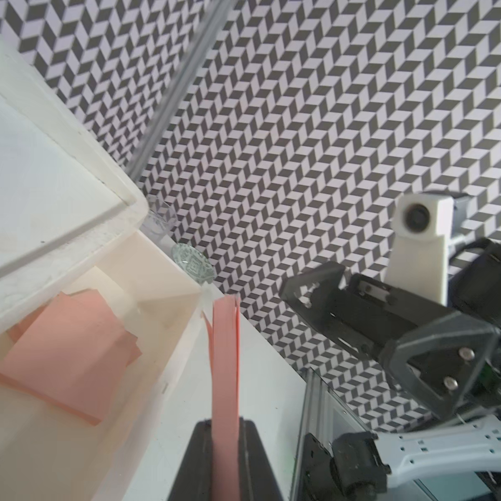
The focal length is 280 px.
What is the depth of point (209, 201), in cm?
75.9
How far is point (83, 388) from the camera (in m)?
0.210
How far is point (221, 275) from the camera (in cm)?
80.8
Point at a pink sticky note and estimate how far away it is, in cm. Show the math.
Location: (64, 362)
Edges: (26, 331), (122, 375)
Span in the image = sqrt((122 - 26)^2 + (375 - 331)^2) = 106 px
True span ≈ 7.9 cm
Distance from the camera = focal length * true span / span in the image = 280 * 7.9 / 106 = 20.9 cm
